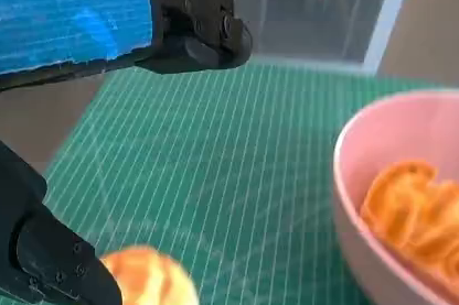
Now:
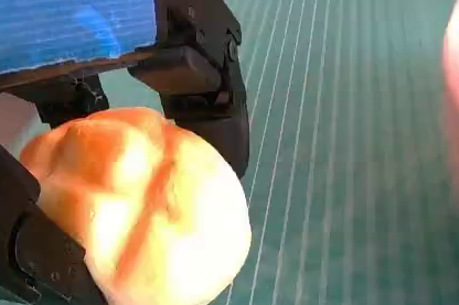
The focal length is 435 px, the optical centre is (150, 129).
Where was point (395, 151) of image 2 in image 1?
[309, 198]
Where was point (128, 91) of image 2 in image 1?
[131, 135]
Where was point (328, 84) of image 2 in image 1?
[272, 146]
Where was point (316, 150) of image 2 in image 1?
[260, 193]
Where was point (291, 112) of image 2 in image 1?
[246, 164]
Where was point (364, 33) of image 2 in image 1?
[300, 109]
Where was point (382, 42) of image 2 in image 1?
[310, 118]
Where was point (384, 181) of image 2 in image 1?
[300, 217]
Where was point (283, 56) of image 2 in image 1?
[243, 120]
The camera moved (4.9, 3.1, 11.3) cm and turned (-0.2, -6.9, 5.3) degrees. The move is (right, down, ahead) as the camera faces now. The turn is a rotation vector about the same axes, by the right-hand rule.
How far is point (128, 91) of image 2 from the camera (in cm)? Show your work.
Same point in image 1: (131, 135)
Lens distortion: small
Without the rotation = (131, 135) rotated by (0.2, 6.9, -5.3) degrees = (184, 133)
Disparity in x = 184 - 128 = 56 px
Pixels from centre = 184 - 150 = 34 px
Depth = (focal length * move right - pixels from centre * move ahead) / disparity = (435 * 4.9 - 34 * 11.3) / 56 = (2131.5 - 384.2) / 56 = 1747.3 / 56 = 31.2 cm
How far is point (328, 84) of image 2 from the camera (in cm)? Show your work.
Same point in image 1: (272, 146)
Lens distortion: small
Without the rotation = (272, 146) rotated by (0.2, 6.9, -5.3) degrees = (332, 131)
Disparity in y = 131 - 84 = 47 px
Pixels from centre = 131 - 129 = 2 px
Depth = (focal length * move down - pixels from centre * move ahead) / disparity = (435 * 3.1 - 2 * 11.3) / 47 = (1348.5 - 22.6) / 47 = 1325.9 / 47 = 28.2 cm
